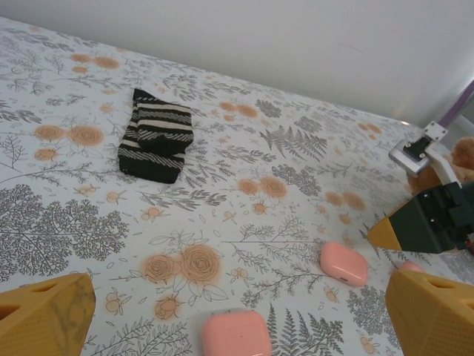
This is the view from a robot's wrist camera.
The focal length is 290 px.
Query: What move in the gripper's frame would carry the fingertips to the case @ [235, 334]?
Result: 0.1 centimetres to the left, 15.2 centimetres down, 9.5 centimetres forward
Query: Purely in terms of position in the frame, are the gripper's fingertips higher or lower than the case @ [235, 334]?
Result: Higher
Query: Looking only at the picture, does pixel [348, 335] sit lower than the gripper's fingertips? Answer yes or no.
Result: Yes
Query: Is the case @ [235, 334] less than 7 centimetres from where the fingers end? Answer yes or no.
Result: No
